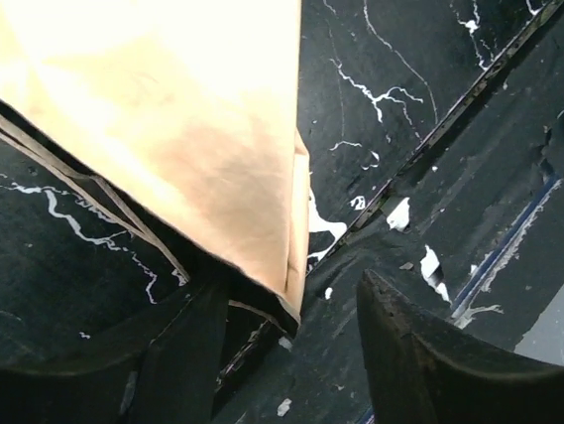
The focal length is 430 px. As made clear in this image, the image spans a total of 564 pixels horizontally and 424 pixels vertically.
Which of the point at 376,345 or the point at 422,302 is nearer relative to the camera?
the point at 376,345

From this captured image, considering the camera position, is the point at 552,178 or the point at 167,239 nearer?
the point at 167,239

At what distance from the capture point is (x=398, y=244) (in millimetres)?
184

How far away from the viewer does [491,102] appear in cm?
19.2

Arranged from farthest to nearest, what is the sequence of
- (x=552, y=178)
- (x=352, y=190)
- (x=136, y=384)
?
(x=552, y=178)
(x=352, y=190)
(x=136, y=384)

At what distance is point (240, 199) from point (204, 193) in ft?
0.04

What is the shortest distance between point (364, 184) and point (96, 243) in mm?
100

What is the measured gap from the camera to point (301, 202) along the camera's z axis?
150 millimetres

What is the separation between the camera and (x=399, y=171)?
0.18 meters

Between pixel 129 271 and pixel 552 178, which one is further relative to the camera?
pixel 552 178

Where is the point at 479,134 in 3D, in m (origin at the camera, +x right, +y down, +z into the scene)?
(0.090, -0.035, 0.192)

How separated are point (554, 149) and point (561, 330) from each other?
0.11 metres

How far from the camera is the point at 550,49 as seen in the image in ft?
0.66

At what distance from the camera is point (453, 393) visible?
62mm

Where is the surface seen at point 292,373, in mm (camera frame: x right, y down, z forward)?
(5, 66, 173)

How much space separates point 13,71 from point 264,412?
0.474ft

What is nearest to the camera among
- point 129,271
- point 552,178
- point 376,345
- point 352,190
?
point 376,345

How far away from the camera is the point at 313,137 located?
0.518 feet

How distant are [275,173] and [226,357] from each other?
75mm

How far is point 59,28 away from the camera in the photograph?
113 millimetres

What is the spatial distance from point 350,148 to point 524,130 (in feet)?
0.33

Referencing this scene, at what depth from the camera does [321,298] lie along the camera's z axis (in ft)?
0.57

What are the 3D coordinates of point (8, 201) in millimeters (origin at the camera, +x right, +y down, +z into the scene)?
(-77, -3, 123)
